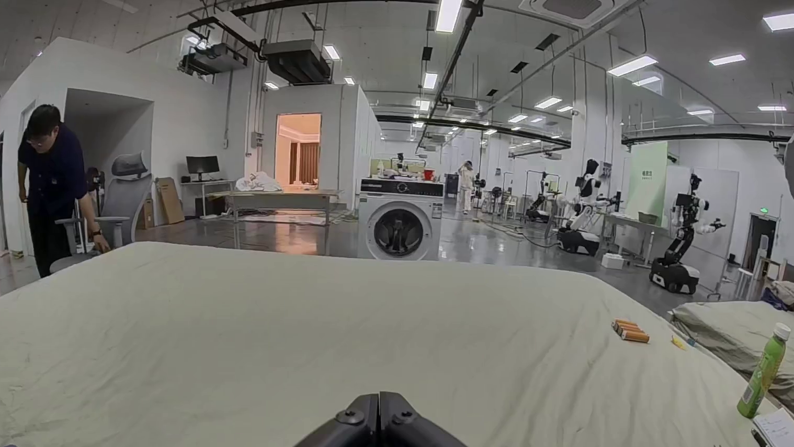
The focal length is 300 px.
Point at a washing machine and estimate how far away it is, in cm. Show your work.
Location: (397, 212)
Endpoints: (358, 217), (440, 222)
Size in pixels = √((440 − 358)² + (222 − 217)²) = 82 px
True size ≈ 57.0 cm
Depth = focal length × true size ÷ size in pixels = 300 × 57.0 ÷ 82 = 208.5 cm
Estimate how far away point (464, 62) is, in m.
7.26
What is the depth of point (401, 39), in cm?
682.4
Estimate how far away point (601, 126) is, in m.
5.10
